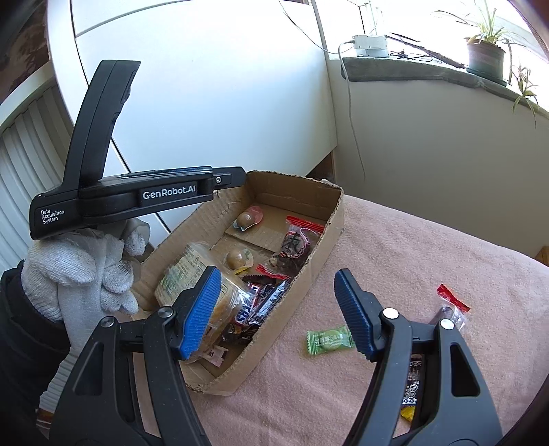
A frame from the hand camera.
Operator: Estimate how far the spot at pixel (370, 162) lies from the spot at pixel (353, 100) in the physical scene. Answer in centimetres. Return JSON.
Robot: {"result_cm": 21.1}
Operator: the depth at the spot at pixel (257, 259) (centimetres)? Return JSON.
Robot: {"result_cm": 25.6}
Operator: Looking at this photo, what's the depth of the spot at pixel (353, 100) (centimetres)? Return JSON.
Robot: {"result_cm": 54.1}
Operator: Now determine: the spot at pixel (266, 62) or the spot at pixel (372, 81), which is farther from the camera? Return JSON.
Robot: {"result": "spot at pixel (372, 81)"}
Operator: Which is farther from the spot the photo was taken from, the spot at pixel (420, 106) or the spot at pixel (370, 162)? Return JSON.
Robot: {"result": "spot at pixel (370, 162)"}
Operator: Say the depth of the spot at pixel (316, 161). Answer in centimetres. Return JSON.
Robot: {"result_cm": 62.8}
